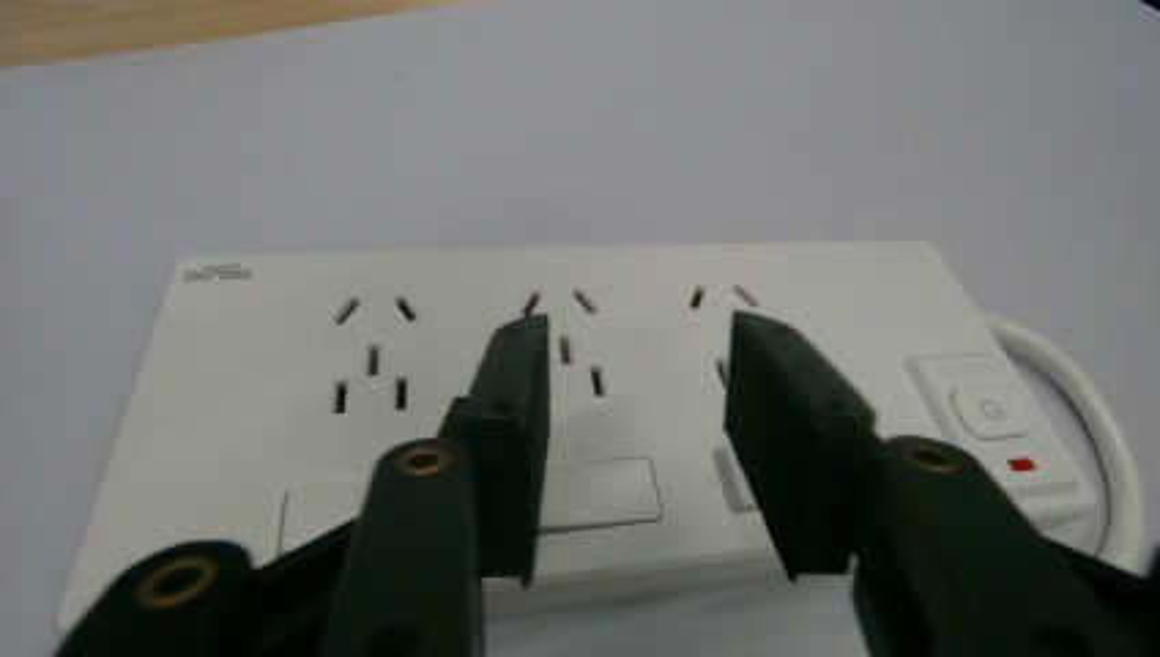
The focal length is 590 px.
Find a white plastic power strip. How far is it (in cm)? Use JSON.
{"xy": [315, 349], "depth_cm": 13.2}
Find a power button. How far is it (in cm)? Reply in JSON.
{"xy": [989, 406], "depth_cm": 14.4}
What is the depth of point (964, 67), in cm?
30.7
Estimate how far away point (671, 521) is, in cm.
11.9
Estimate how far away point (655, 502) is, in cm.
12.1
